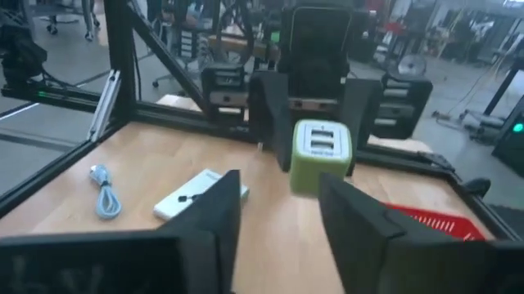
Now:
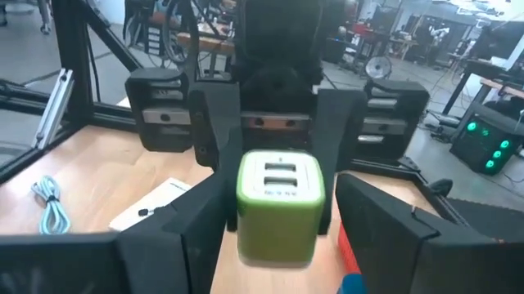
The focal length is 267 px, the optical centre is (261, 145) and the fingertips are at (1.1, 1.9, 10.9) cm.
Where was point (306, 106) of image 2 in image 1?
[335, 93]
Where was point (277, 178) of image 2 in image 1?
[320, 141]
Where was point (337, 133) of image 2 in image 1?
[358, 114]
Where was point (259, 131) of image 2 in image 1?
[298, 112]
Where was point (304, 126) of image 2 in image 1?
[333, 109]
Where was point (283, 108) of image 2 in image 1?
[318, 94]
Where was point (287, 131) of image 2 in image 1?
[320, 112]
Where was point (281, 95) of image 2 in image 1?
[317, 84]
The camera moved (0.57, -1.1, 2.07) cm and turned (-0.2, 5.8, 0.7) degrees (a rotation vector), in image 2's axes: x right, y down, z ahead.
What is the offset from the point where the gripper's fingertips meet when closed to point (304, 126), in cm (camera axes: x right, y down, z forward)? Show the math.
Match in image 1: (333, 109)
Lens distortion: small, but the point shifts too little to triangulate reliably
Depth by eye ≈ 17.6 cm
Right of the camera = (x - centre x) × depth / focal length = (304 - 261) × 17.6 / 267 = 2.8 cm
Down from the camera = (y - centre y) × depth / focal length = (126 - 145) × 17.6 / 267 = -1.3 cm
Offset = (right, down, depth) - fingertips = (2.8, -1.3, 17.6) - (1.1, 1.9, 10.9) = (1.7, -3.2, 6.7) cm
Would the fingertips close on that exact spot? no
